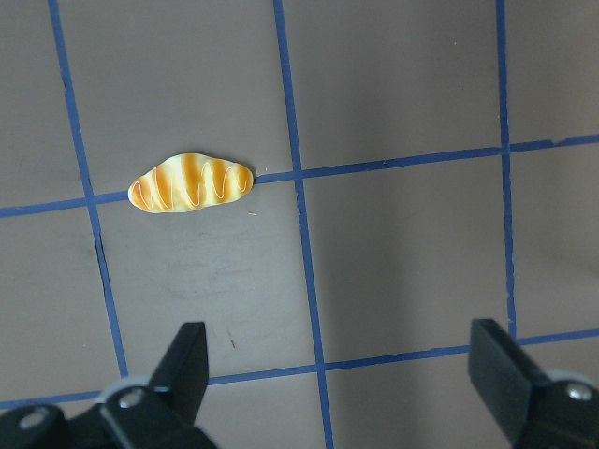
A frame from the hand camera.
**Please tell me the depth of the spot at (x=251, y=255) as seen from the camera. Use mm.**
515

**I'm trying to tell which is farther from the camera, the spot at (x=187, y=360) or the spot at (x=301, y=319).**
spot at (x=301, y=319)

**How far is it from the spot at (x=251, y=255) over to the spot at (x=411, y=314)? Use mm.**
206

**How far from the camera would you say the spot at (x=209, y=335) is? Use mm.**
530

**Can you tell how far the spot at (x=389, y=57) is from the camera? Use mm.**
482

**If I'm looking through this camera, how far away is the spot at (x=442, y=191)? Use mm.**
508

